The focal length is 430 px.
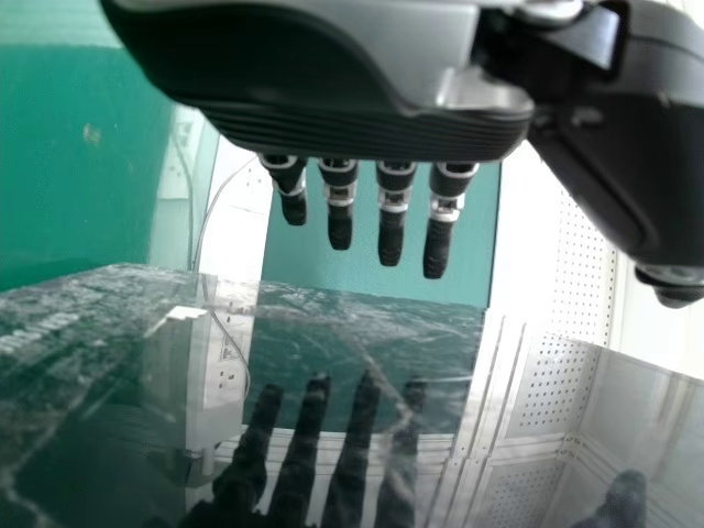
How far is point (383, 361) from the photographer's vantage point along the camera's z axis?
0.14 meters

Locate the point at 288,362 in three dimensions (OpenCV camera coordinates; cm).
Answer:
(-2.1, 3.3, 12.5)

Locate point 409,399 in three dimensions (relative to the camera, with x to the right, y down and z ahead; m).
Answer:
(0.013, 0.039, 0.110)

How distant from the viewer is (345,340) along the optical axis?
0.537 ft

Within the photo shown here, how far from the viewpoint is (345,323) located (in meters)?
0.19

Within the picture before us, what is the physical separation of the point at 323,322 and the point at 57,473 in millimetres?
143

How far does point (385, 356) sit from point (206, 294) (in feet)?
0.35

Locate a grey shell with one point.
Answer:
(341, 39)

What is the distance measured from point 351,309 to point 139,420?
16.4 cm

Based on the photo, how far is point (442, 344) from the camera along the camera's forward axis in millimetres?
179

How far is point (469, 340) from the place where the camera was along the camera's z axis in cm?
19.6

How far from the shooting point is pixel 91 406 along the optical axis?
0.237ft

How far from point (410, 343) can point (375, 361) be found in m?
0.04

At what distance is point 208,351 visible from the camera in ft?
0.40

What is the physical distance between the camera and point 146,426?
2.78 inches
